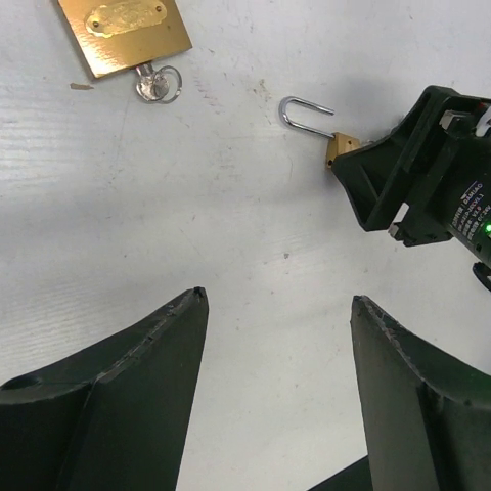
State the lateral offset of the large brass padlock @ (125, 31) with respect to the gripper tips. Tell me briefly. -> 0.092m left.
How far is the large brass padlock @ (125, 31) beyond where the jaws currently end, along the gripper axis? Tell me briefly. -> 0.174m from the fingertips.
